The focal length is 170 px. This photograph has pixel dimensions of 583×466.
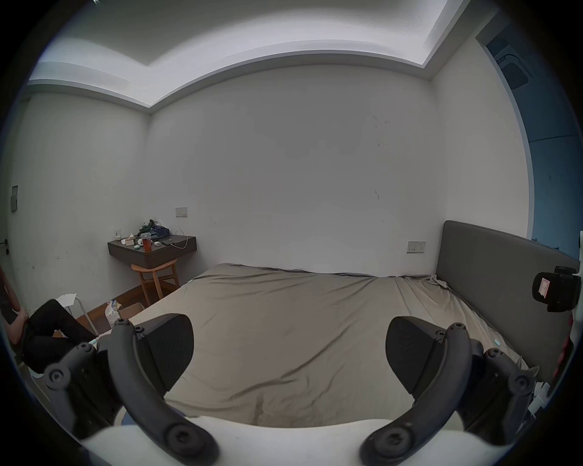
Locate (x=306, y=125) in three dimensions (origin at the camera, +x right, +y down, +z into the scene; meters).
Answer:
(0.118, -0.846, 1.178)

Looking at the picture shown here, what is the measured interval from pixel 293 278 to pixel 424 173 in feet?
4.438

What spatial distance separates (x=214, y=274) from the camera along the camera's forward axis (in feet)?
4.170

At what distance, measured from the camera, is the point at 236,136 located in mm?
1291

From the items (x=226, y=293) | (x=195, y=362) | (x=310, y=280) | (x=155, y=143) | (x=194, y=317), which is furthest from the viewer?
(x=155, y=143)

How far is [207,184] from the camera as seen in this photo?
142.2 cm

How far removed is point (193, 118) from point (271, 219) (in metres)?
1.374

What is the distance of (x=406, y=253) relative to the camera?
3.965 ft

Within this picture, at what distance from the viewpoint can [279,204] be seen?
52.60 inches

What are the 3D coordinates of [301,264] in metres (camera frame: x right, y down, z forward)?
(0.081, 0.249, 1.393)

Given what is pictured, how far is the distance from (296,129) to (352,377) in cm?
153.8

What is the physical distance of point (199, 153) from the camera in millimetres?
1384

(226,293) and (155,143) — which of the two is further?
(155,143)

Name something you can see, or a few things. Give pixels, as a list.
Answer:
- ceiling [220,37]

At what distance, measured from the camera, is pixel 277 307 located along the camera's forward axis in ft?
2.933

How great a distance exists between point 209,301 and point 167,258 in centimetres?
62.2

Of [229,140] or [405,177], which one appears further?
[229,140]

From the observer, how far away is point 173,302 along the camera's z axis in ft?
2.696
